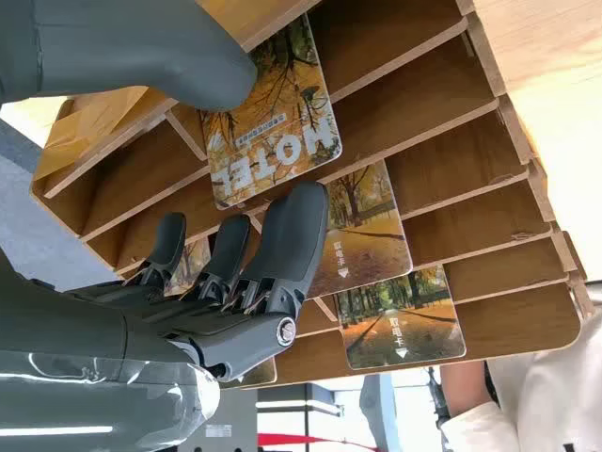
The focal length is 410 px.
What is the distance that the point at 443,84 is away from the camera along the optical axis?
123 mm

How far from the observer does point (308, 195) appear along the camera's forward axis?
0.433ft

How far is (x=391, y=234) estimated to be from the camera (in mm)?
139

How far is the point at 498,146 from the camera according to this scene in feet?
0.429

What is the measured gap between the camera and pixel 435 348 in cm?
16.1

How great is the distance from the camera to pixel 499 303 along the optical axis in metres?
0.173

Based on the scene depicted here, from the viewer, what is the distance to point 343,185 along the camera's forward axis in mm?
147

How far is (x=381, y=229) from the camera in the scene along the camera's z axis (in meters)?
0.140

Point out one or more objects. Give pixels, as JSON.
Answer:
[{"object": "HOTEL card", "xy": [273, 122]}]
